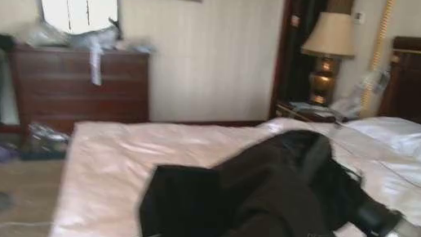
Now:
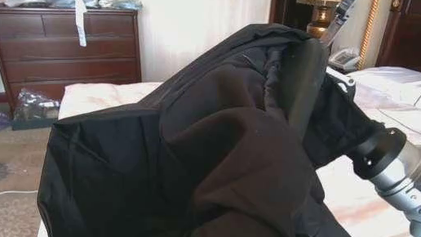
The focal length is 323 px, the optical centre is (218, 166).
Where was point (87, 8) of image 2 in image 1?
[104, 50]
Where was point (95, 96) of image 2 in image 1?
[105, 134]
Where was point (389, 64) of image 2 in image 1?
[390, 114]
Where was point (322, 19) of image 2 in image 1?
[325, 69]
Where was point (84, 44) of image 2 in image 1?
[98, 83]
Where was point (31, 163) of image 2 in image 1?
[36, 195]
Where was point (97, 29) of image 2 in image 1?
[111, 70]
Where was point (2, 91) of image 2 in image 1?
[15, 123]
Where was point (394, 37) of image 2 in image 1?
[394, 89]
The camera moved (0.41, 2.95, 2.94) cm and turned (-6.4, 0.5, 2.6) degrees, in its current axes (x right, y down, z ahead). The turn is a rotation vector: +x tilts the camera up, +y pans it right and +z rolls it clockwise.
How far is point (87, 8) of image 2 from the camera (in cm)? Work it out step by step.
In image 1: (104, 50)
Lens distortion: small
With the camera's turn undone = (104, 50) rotated by (6.4, -0.5, -2.6) degrees = (89, 13)
Disparity in y = 13 - 8 = 5 px, too small to triangulate
Estimated depth: about 270.4 cm
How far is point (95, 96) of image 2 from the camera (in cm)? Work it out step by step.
In image 1: (105, 134)
Lens distortion: small
With the camera's turn undone = (105, 134) rotated by (6.4, -0.5, -2.6) degrees = (98, 102)
Disparity in y = 102 - 96 = 6 px, too small to triangulate
Estimated depth: about 148.6 cm
